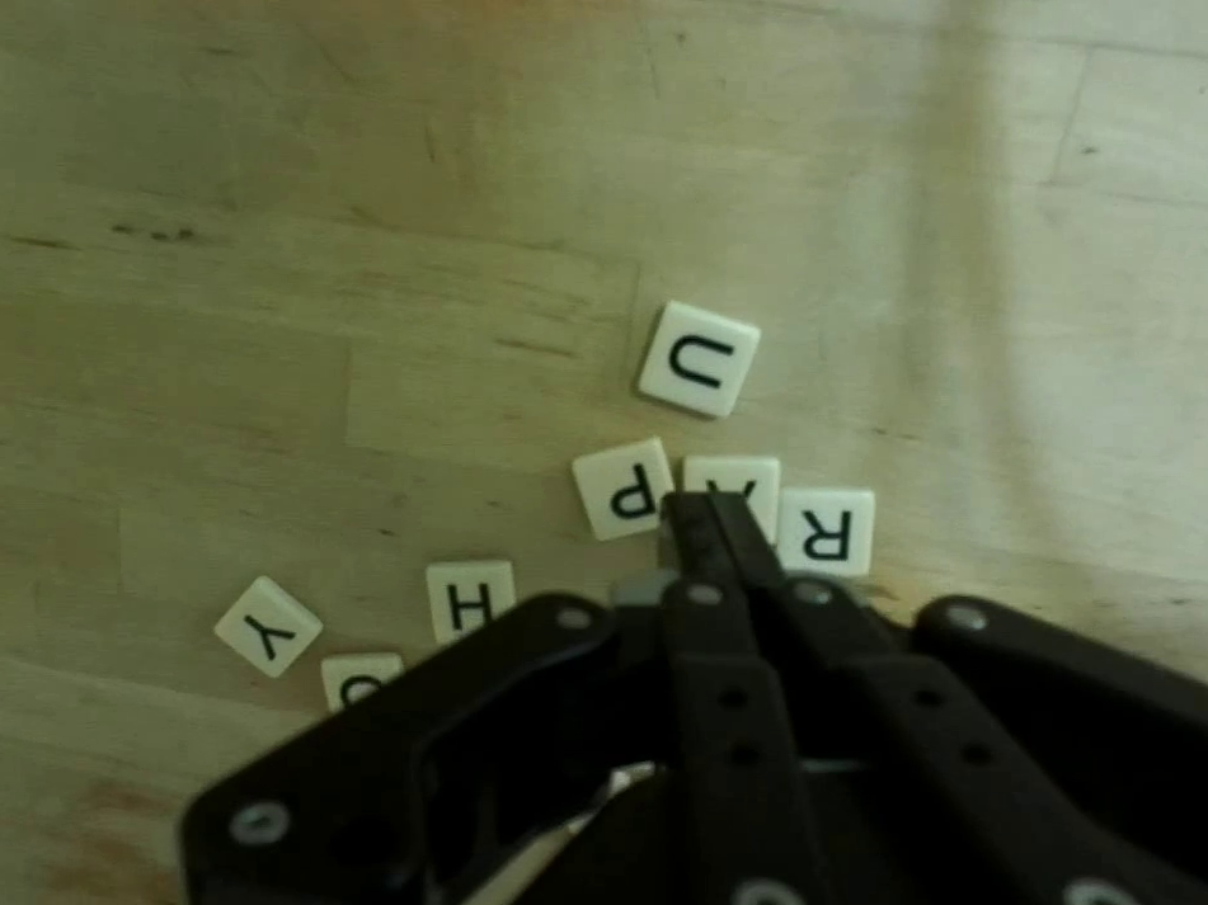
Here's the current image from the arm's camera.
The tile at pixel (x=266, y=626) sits 8 inches from the camera.
